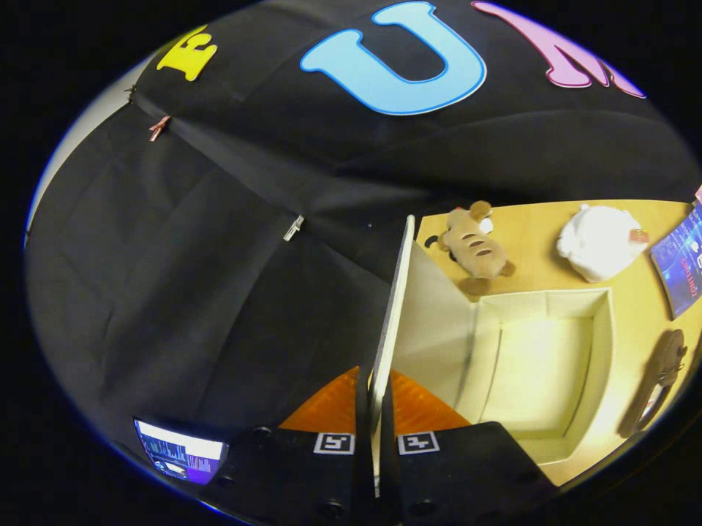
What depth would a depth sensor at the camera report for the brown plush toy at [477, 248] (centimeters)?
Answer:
Approximately 45.8 cm.
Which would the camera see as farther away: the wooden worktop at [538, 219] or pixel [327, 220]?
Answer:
It's pixel [327, 220].
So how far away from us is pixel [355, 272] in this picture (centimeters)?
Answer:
Roughly 95.8 cm from the viewpoint.
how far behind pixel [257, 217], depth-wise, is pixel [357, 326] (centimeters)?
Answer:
About 17.4 cm.
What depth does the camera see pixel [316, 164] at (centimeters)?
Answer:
Looks like 68.2 cm.
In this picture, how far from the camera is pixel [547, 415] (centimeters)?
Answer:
Depth: 20.5 cm.
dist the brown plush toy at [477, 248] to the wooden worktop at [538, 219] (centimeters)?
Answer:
I'd say 20.0 cm.
